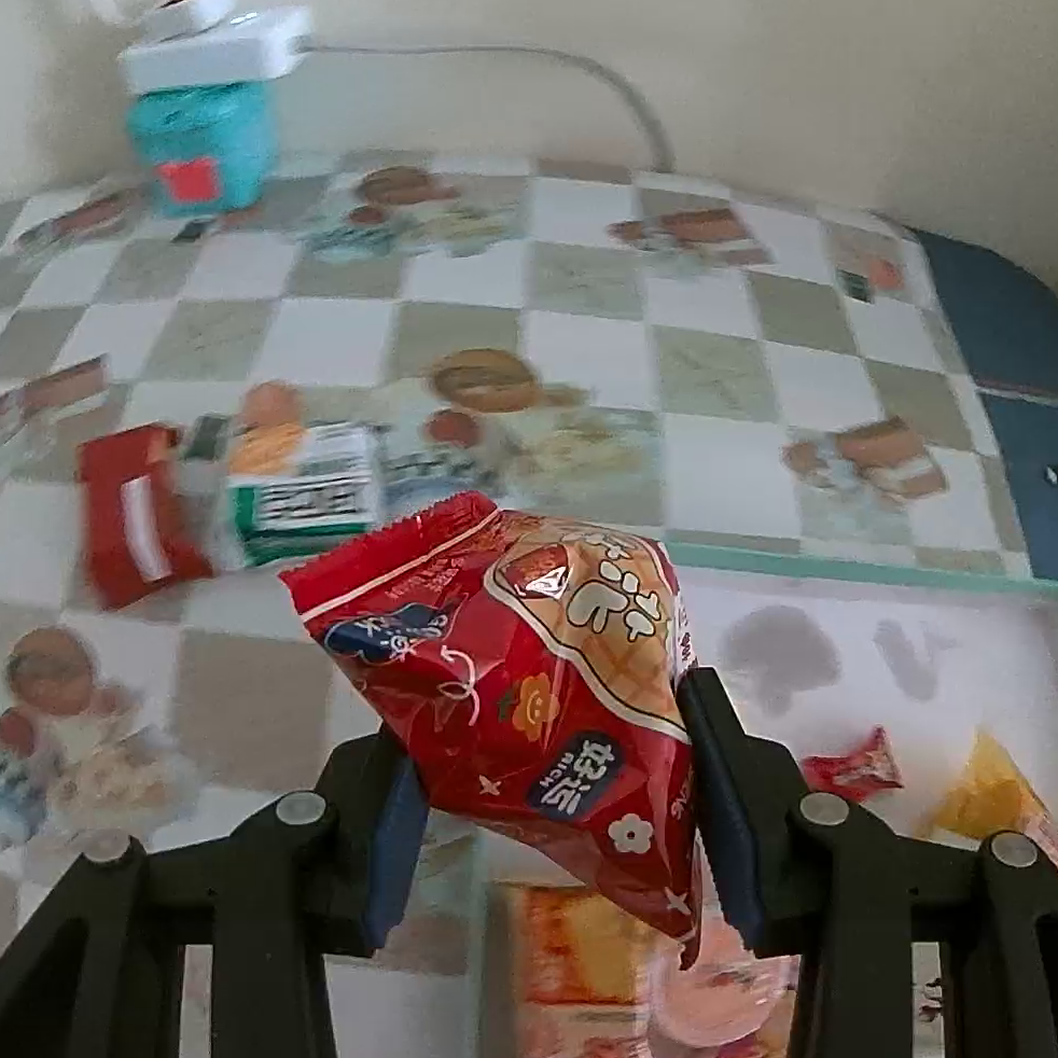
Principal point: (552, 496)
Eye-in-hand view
(1) In cm, what is the displacement from the camera's optical center to the red packet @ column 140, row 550? Use the axes x right, y down, z forward.
Solution: (-16.4, 1.4, 22.6)
